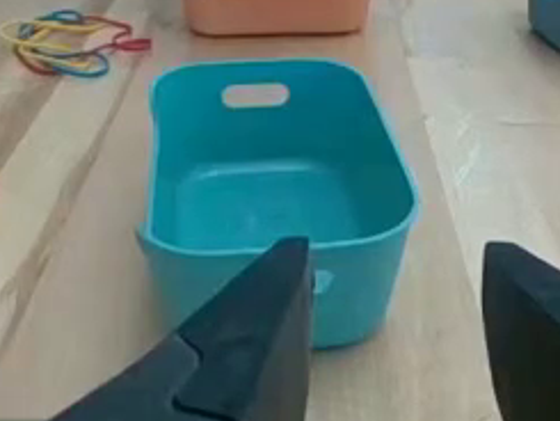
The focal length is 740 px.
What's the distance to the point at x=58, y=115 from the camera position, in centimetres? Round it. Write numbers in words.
Forty-five centimetres
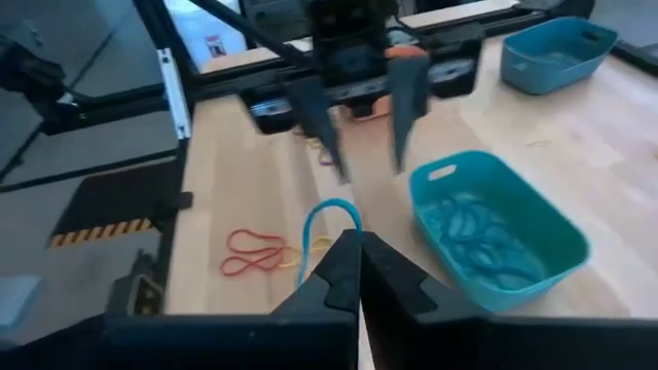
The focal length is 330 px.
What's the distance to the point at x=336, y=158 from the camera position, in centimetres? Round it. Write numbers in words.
Twenty-three centimetres
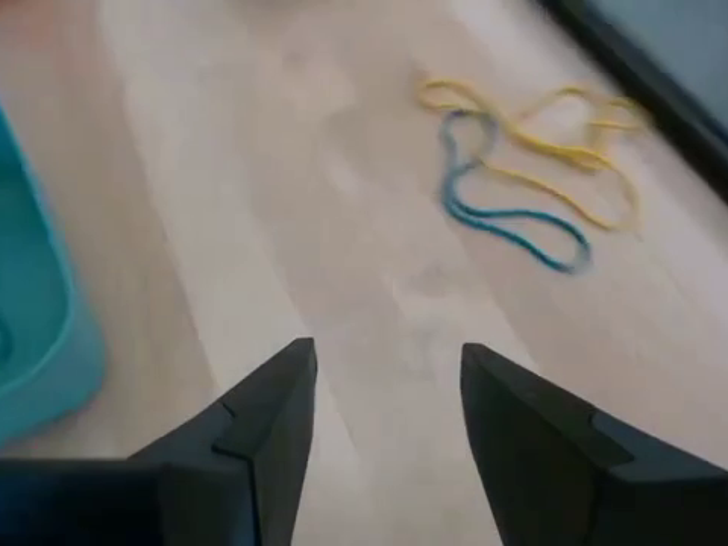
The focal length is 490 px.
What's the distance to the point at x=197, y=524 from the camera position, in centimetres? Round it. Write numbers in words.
Four centimetres
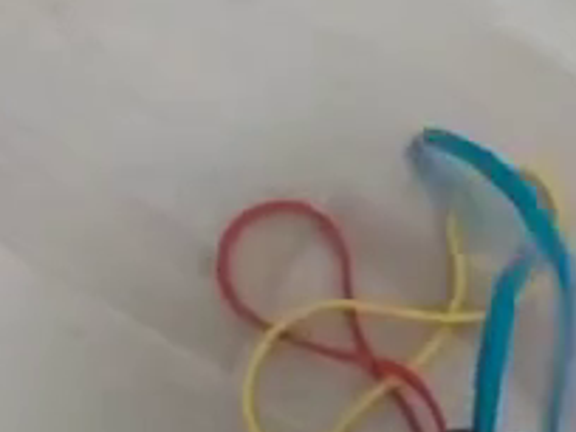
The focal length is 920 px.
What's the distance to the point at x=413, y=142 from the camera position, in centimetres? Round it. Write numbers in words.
Twenty centimetres
